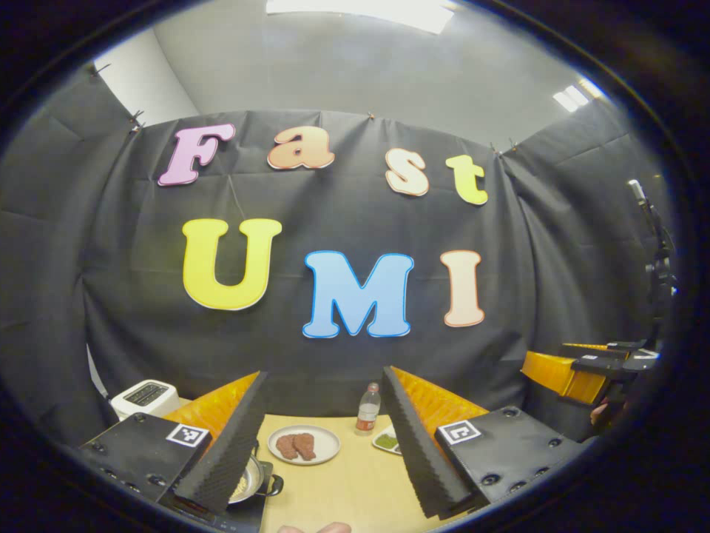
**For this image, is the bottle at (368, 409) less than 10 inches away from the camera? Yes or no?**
No.

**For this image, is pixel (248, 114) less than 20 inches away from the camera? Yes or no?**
No.

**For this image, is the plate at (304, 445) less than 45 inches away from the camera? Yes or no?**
Yes.

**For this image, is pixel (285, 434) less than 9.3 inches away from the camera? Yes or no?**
No.

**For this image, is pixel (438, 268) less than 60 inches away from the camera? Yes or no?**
Yes.

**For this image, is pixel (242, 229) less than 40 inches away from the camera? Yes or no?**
Yes.

